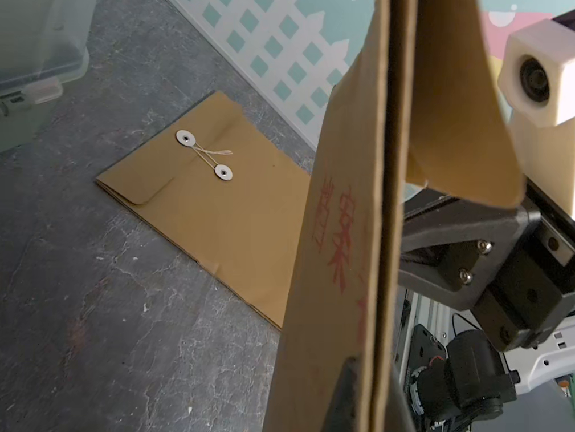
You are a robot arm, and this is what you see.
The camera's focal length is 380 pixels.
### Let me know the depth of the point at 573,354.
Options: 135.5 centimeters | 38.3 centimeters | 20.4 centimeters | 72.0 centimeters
38.3 centimeters

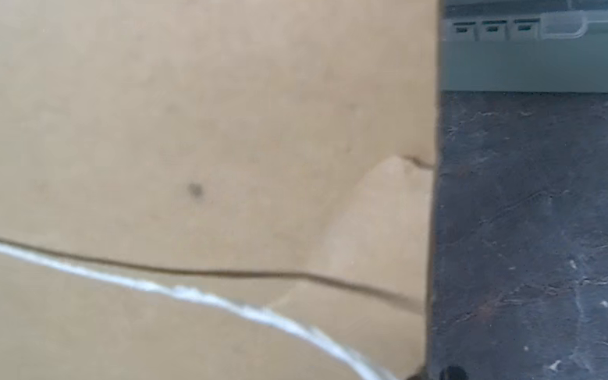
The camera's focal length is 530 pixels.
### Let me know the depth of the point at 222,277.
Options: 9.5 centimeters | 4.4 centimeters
9.5 centimeters

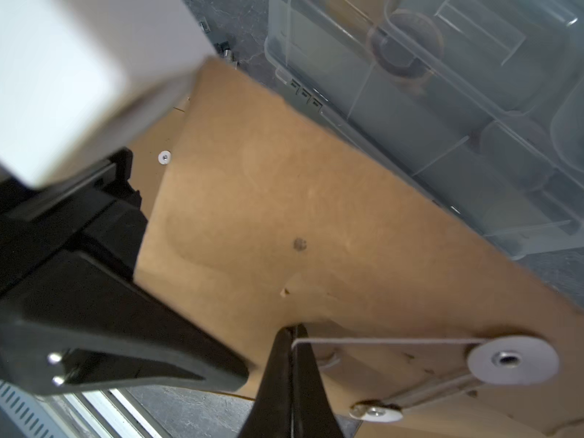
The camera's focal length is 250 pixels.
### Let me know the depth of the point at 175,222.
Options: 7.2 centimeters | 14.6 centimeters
7.2 centimeters

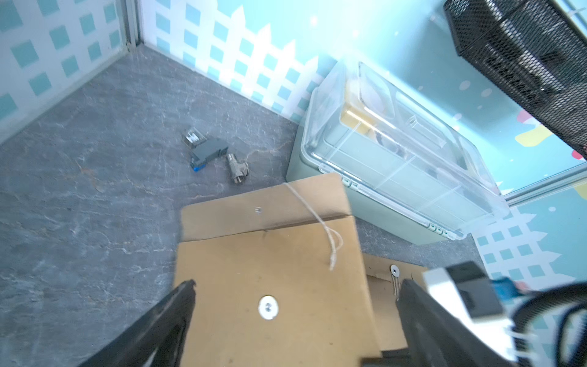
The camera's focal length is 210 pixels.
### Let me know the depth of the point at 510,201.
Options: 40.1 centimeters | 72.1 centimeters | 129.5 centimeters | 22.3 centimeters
72.1 centimeters

